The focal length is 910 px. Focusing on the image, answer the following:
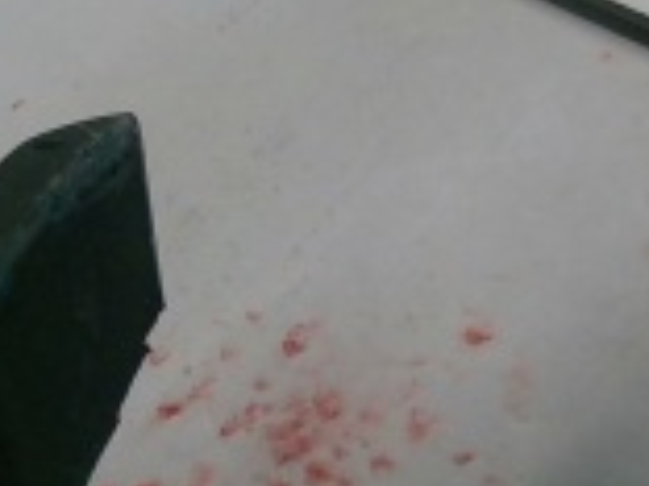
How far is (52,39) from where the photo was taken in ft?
0.776

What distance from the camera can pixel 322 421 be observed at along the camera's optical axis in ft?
0.496

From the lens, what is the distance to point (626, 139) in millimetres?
161

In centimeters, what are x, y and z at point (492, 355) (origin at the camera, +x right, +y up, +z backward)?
(2.8, -1.9, -14.7)

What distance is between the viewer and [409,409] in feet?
0.483

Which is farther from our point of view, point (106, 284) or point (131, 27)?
point (131, 27)

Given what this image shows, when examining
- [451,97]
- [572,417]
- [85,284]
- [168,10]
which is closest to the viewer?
[85,284]

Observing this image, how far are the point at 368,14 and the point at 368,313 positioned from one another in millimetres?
77

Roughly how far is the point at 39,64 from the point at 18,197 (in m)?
0.154

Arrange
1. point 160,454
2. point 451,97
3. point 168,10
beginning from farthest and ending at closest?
point 168,10 > point 451,97 > point 160,454

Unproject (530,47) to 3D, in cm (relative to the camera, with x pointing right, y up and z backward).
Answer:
(4.2, 4.0, -18.1)

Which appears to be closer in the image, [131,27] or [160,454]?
[160,454]

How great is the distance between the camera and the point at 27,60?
23.4 centimetres

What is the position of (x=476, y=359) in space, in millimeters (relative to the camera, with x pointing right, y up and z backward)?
(25, -19, -148)

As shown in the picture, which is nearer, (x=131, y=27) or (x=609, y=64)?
(x=609, y=64)

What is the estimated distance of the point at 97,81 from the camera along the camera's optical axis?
221 mm

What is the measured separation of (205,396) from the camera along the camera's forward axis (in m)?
0.162

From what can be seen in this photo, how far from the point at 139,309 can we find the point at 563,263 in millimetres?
77

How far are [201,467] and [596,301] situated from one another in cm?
7.1

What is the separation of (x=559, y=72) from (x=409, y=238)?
46 mm

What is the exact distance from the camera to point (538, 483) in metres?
0.133

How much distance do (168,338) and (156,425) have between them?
0.056 feet

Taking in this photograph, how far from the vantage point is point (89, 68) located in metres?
0.225
